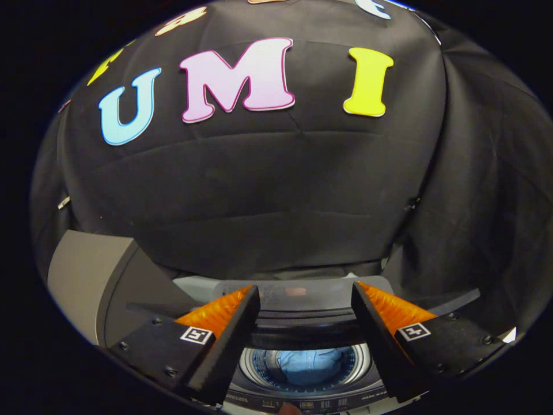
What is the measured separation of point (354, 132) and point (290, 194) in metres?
0.333

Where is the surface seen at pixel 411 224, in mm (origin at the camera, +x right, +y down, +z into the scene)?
(619, 86, 713)

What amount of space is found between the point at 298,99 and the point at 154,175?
0.588m

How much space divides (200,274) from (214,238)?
1.339 feet

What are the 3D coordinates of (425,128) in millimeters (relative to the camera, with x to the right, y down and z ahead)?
(529, -349, 472)

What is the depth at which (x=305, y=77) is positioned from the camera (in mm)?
417

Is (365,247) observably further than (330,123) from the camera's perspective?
Yes

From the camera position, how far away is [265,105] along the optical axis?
48.2 centimetres

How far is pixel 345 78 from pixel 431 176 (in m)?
0.543

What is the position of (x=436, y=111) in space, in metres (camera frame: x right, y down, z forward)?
(0.560, -0.428, 0.412)

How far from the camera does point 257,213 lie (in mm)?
730

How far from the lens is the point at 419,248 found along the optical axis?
659 mm

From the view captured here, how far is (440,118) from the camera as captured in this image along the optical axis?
0.425 meters

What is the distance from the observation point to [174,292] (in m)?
0.264

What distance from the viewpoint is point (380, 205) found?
0.705 metres

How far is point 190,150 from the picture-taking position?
0.565 meters

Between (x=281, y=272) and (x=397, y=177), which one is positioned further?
(x=281, y=272)

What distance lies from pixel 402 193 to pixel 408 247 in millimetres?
325

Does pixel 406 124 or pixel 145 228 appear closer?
pixel 406 124

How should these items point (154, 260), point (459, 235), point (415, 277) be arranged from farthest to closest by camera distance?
point (154, 260)
point (415, 277)
point (459, 235)

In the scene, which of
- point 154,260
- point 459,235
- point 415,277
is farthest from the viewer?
point 154,260

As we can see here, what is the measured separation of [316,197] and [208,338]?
0.657 meters

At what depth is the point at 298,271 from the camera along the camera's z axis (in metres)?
1.041
